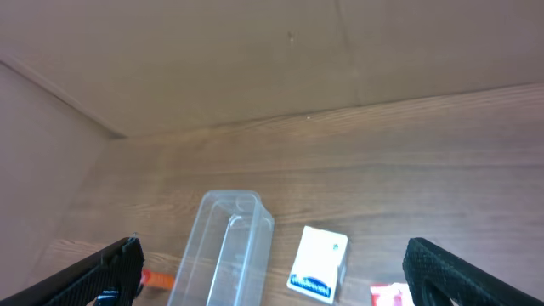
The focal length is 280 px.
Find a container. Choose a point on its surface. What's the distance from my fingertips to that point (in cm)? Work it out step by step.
Where the fingertips would meet: pixel (268, 253), depth: about 9.5 cm
Container: pixel (222, 273), depth: about 56.4 cm
Ahead = object depth - fingertip depth = 56.4 - 9.5 = 46.9 cm
Right of the fingertips: about -9.7 cm
Down from the fingertips: about 21.4 cm
Total distance = sqrt(ahead^2 + right^2 + down^2) = sqrt(46.9^2 + (-9.7)^2 + 21.4^2) = 52.5 cm
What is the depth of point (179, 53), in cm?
61.1
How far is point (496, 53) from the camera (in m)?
0.468
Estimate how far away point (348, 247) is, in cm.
49.1
